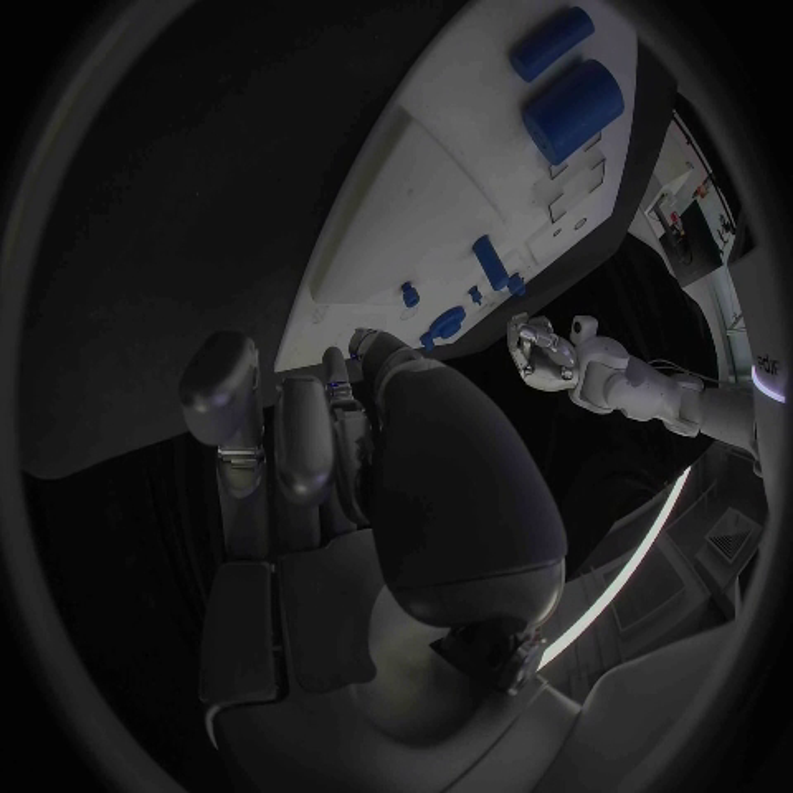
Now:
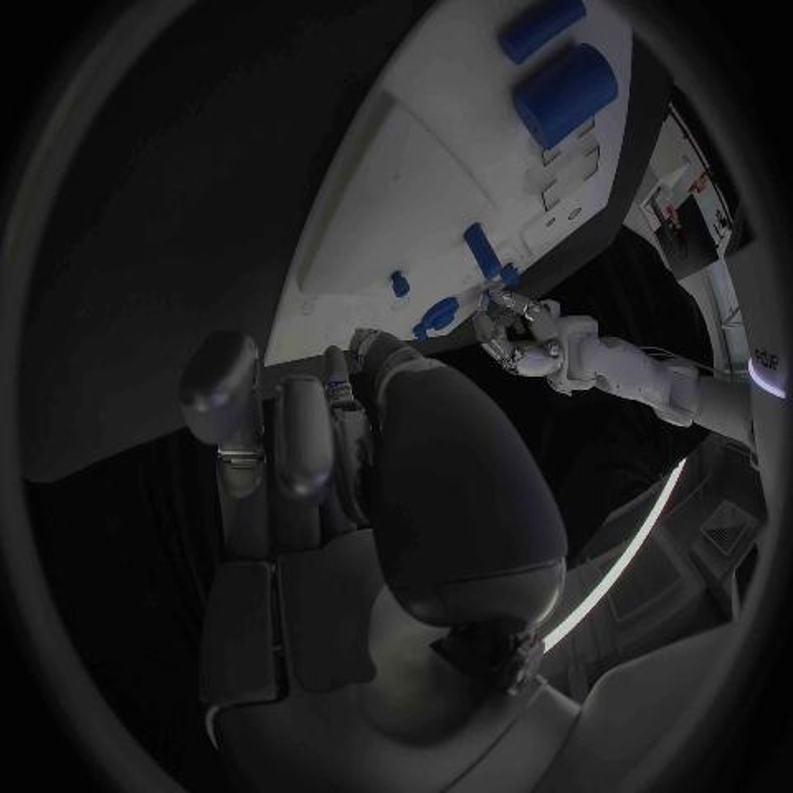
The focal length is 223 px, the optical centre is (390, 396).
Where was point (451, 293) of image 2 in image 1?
[459, 302]
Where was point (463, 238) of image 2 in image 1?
[472, 250]
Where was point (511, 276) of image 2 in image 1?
[517, 286]
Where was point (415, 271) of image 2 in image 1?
[425, 282]
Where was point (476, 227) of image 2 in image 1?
[485, 239]
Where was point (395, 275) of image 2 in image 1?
[405, 285]
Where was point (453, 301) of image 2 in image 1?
[460, 310]
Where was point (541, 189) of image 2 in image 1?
[547, 202]
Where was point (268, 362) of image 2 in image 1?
[277, 369]
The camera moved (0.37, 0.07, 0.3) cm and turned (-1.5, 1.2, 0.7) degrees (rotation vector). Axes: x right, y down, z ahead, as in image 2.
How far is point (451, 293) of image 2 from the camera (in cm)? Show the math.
Match in image 1: (459, 302)
Lens distortion: too large to triangulate
Estimated depth ~ 29.5 cm
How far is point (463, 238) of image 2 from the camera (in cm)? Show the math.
Match in image 1: (472, 250)
Lens distortion: too large to triangulate
Estimated depth ~ 16.6 cm
